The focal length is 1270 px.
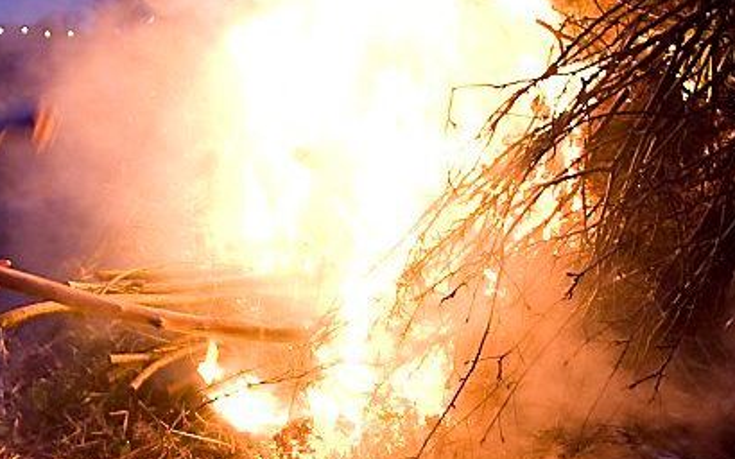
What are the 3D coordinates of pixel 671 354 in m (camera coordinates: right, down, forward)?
(1.16, 0.48, 5.01)

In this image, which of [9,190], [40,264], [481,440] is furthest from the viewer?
[9,190]

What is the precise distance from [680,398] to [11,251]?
10.1 m

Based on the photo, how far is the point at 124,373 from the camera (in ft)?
24.0

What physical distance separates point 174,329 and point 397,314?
3.44ft

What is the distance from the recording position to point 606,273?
553cm

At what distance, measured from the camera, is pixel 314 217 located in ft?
23.4

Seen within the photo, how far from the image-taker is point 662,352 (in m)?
5.65

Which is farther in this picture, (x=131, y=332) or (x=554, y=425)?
(x=131, y=332)

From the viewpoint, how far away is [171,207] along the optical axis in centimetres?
941

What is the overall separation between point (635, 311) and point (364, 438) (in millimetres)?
1364

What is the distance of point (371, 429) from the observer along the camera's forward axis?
602cm

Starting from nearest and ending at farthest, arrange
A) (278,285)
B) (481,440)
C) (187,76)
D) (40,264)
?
(481,440) < (278,285) < (187,76) < (40,264)

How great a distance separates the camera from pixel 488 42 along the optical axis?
6.84m

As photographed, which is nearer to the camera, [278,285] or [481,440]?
[481,440]

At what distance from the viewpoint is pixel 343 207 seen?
6.86 m

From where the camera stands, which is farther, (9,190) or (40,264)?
(9,190)

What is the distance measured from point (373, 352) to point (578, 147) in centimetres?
140

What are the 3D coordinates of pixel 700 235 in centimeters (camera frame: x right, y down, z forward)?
(131, 3, 522)

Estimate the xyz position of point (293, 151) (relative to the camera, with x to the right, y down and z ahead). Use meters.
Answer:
(-0.42, -0.44, 7.17)

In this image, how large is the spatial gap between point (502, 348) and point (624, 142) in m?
1.51

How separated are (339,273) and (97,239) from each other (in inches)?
258

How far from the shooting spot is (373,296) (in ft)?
19.9
